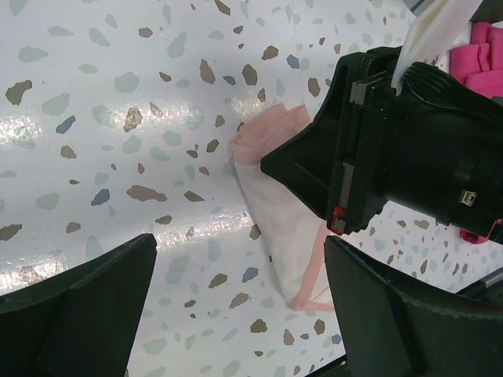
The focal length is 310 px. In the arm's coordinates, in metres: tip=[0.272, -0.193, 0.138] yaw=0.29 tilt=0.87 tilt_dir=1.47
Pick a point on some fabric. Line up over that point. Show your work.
Fabric: pixel (294, 233)
Going straight down, the gripper lands at: (184, 211)
Error right in the image ~ 0.107 m
Error up in the image ~ -0.027 m
Image right, in the arm's axes = (cos(yaw), sin(yaw)) = (cos(0.29), sin(0.29)) = (0.958, 0.286)
Image up, in the arm's axes = (-sin(yaw), cos(yaw)) = (-0.286, 0.958)
Move = error right * image right + error up * image up = 0.107 * (0.958, 0.286) + (-0.027) * (-0.286, 0.958) = (0.110, 0.005) m
Target = tip + move = (0.272, -0.193) + (0.110, 0.005) = (0.382, -0.188) m
Length of the move = sqrt(0.110**2 + 0.005**2) = 0.110 m
Lined up before moving (within 0.02 m)? 0.110 >= 0.02, so no
